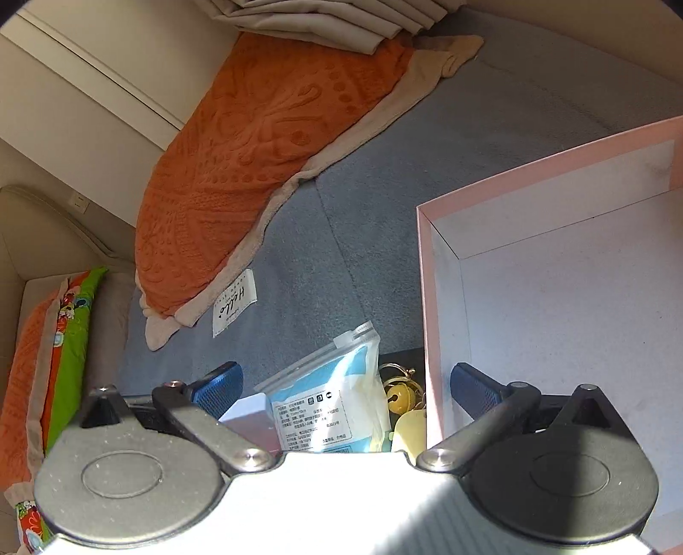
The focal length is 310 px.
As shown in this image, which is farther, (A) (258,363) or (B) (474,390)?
(A) (258,363)

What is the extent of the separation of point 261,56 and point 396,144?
0.303 m

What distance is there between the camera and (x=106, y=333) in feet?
2.667

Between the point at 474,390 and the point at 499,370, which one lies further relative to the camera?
the point at 499,370

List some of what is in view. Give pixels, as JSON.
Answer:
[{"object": "green-orange cushion", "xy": [68, 349]}, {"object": "pouch", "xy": [333, 401]}, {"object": "pink box", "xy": [444, 299]}]

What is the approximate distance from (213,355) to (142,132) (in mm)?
534

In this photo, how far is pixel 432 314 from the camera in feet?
0.440

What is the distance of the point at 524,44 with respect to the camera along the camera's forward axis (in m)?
0.231

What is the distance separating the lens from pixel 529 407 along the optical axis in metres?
0.074

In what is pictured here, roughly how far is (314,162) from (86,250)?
3.613 ft

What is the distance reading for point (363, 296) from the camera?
24.6 cm

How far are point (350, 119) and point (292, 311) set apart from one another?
22.6cm

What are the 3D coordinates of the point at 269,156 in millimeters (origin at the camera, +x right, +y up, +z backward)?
(-93, 160, -361)

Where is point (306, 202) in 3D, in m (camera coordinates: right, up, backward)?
(-0.044, 0.095, -0.346)

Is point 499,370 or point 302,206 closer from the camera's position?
point 499,370

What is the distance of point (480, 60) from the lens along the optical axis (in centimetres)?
26.8

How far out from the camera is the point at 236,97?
428mm

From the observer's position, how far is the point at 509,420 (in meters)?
0.069
